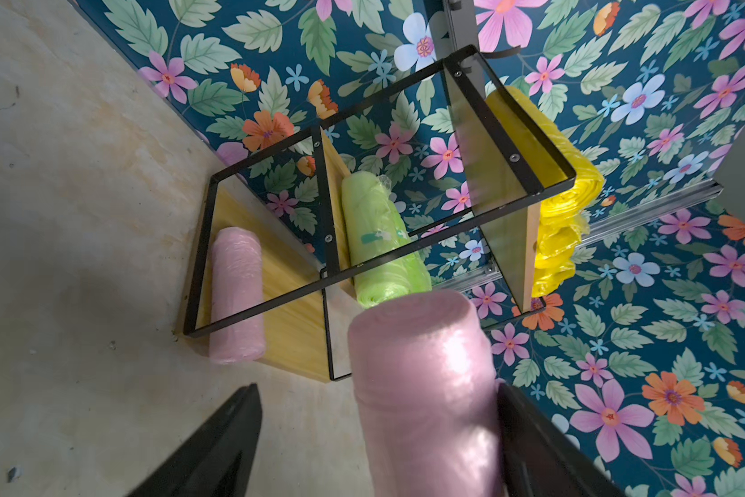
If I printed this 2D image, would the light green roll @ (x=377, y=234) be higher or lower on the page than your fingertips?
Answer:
Higher
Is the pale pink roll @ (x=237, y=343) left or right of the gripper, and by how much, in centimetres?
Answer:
Left: 14.4 centimetres
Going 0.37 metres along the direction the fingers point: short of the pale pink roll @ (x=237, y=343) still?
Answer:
No
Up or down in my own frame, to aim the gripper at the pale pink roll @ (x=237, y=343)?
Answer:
Down
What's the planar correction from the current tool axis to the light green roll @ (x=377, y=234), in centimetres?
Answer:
Left: 0.5 centimetres, then down: 4.6 centimetres
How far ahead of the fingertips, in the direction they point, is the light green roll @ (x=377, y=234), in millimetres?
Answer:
Around 194 millimetres
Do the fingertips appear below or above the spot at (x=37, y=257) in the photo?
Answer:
Below
